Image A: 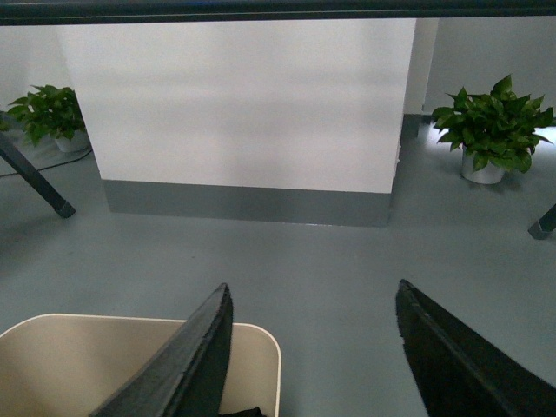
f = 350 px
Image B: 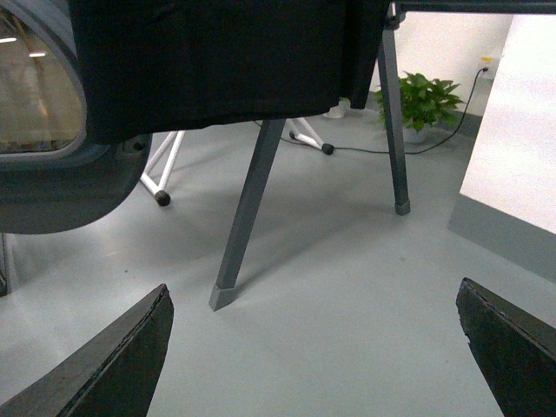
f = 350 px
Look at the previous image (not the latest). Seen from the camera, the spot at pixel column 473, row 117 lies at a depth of one hundred twenty-four centimetres.
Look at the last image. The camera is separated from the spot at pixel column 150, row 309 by nine centimetres.
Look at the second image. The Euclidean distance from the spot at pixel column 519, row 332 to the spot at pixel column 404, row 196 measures one hundred five centimetres.
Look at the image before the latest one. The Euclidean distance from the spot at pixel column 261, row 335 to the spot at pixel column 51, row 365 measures twenty-nine centimetres.
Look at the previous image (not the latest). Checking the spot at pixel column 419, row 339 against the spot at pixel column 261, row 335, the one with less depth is the spot at pixel column 419, row 339.
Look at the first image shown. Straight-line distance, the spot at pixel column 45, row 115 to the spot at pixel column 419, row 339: one hundred sixty-two centimetres.
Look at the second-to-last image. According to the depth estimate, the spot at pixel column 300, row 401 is fifty-nine centimetres from the camera.
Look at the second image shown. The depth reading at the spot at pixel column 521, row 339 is eight centimetres.
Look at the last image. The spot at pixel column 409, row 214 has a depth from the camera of one hundred twelve centimetres.
